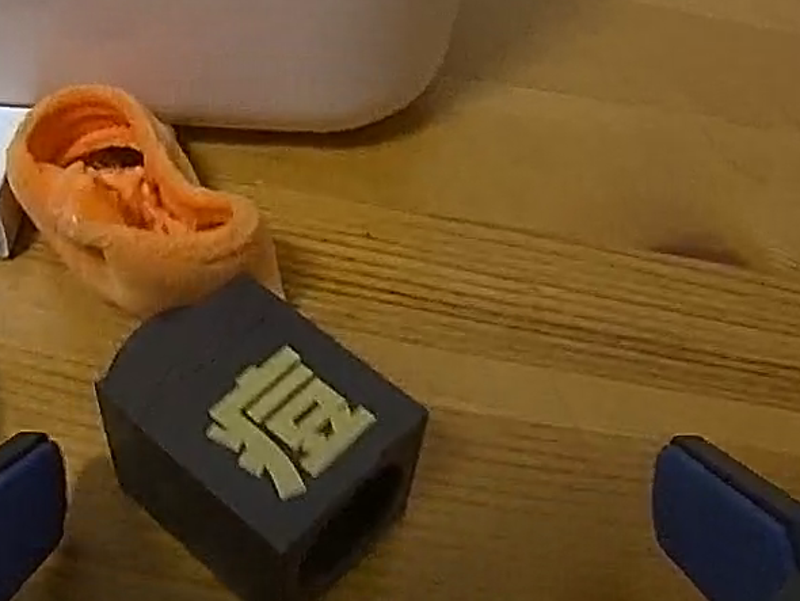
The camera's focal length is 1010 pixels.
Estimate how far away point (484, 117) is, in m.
0.24
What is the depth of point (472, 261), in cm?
20.9
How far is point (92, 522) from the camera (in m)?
0.16
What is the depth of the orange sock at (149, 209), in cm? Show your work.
Real span ≈ 3.0 cm
Endpoints: (82, 286), (190, 164)
Span in pixels = √((190 − 82)² + (286 − 164)²) = 163 px
Distance from the camera = focal length × real span ÷ span in pixels = 1010 × 3.0 ÷ 163 = 18.6 cm
